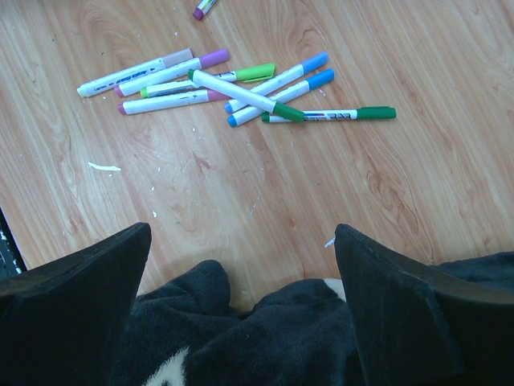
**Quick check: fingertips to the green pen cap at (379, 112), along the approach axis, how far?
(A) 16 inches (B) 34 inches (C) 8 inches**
C

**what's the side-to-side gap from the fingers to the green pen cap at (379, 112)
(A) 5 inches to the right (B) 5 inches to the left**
A

